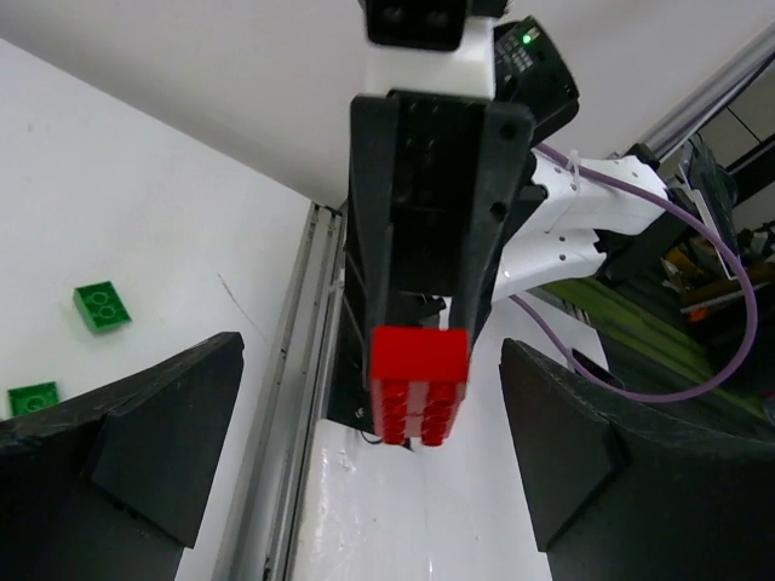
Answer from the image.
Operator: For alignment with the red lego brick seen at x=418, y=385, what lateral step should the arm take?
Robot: right by 16 mm
